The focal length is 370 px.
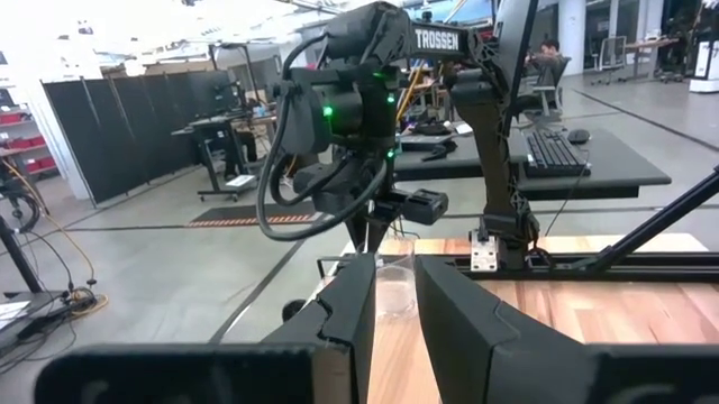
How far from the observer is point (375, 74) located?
364mm

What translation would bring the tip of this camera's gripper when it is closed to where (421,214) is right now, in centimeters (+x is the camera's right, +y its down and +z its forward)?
(5.7, -0.9, 30.6)

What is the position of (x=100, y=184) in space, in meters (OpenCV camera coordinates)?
(-3.301, -0.271, 4.539)

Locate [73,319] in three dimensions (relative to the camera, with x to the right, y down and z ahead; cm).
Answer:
(-201.4, 79.0, 250.7)

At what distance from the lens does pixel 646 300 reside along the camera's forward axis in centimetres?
61.2

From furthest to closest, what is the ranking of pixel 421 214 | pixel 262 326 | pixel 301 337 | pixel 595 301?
pixel 262 326 > pixel 595 301 > pixel 421 214 > pixel 301 337

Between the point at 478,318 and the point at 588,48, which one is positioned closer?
the point at 478,318

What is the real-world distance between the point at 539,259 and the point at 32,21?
18.818 feet

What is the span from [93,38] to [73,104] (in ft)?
3.044

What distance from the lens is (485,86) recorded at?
0.528 meters

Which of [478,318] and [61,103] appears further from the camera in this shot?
[61,103]

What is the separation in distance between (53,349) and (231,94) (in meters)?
3.518

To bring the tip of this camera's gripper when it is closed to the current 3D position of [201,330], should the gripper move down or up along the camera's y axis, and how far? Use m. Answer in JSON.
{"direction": "down", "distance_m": 0.727}

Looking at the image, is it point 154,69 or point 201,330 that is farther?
point 154,69

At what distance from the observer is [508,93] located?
562 millimetres

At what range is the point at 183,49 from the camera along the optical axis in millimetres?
4984

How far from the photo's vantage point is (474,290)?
0.079m

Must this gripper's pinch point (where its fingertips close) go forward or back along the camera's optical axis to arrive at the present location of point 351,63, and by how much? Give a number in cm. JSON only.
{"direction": "forward", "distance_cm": 25.9}

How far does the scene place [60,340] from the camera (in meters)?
2.290

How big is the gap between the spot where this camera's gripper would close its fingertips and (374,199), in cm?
32.8

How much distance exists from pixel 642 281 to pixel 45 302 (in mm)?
3395

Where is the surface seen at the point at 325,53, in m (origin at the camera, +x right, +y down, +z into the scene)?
(-0.040, -0.162, 0.384)

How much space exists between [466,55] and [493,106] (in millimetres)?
88

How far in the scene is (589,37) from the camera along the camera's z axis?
525.6 cm

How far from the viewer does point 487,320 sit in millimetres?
66

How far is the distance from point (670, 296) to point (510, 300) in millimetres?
255

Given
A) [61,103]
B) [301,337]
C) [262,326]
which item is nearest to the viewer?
[301,337]
